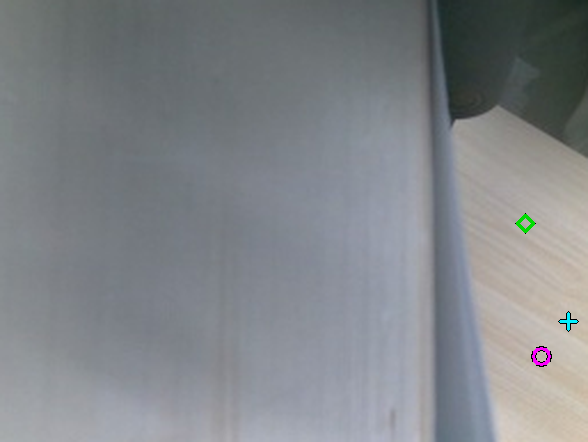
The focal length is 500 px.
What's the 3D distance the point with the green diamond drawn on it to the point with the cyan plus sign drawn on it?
Around 6.6 cm
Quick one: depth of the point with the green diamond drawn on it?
Around 30.6 cm
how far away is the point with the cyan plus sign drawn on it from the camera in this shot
Around 29.7 cm
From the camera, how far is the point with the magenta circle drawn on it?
Around 29.4 cm
